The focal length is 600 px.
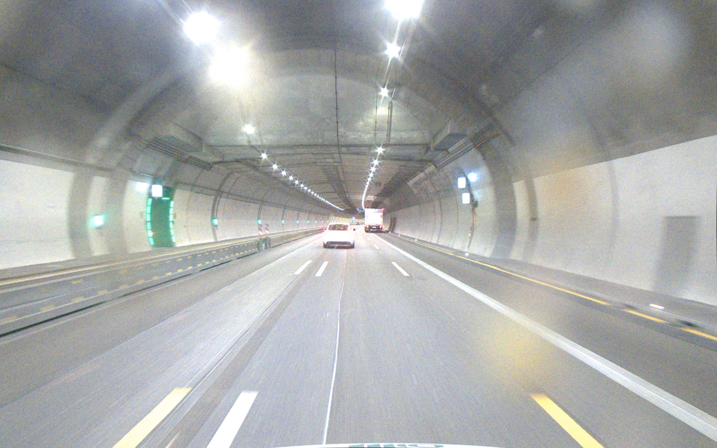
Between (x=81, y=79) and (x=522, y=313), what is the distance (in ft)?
47.6

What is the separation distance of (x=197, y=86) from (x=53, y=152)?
7.01 meters

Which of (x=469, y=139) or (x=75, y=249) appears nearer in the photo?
(x=75, y=249)

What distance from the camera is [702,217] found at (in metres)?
11.8

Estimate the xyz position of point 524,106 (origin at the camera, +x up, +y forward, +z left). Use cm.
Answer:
(344, 1909, -507)

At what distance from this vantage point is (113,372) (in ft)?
20.1

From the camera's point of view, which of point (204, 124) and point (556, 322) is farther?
point (204, 124)

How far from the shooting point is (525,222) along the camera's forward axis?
2363 centimetres

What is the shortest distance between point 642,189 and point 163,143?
65.3ft

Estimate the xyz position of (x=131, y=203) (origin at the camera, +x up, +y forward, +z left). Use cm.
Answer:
(70, 2598, 1004)

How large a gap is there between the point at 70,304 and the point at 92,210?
1491 cm

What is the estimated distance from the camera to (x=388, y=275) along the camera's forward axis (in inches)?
689

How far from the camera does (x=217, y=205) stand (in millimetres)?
42429

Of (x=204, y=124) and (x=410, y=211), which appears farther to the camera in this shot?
(x=410, y=211)

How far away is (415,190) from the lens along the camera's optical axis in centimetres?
5317

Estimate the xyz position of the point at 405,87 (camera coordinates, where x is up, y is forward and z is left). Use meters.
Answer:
(5.37, 25.58, -1.74)

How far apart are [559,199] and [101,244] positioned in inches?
684

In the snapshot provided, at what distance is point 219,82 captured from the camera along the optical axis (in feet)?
82.1

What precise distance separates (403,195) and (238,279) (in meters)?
49.8

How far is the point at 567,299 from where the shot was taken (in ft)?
40.5

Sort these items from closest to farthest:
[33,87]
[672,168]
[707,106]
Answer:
1. [707,106]
2. [672,168]
3. [33,87]

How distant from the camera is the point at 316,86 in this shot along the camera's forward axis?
90.2 ft

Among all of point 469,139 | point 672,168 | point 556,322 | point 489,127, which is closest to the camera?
point 556,322
